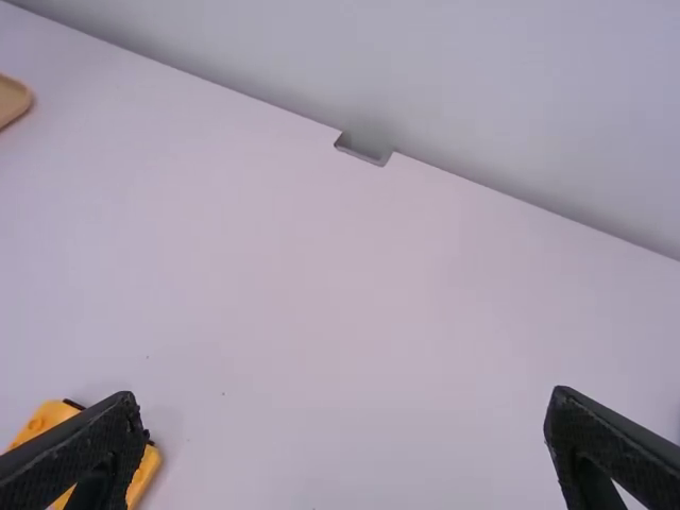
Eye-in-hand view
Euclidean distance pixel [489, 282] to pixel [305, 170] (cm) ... 22.2
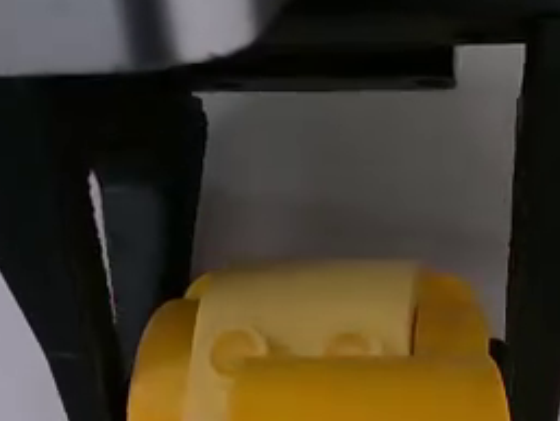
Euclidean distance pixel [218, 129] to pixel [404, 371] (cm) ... 10.4
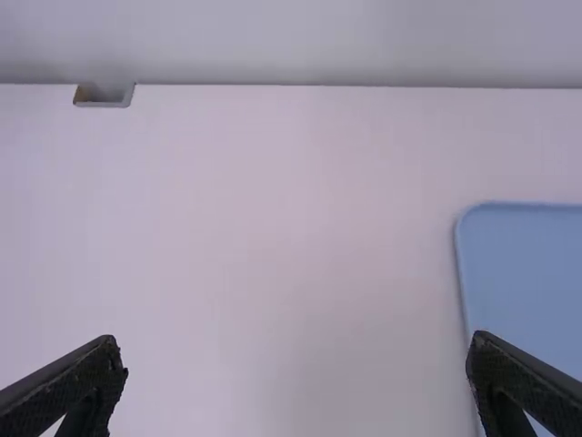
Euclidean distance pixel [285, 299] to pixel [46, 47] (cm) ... 36.9
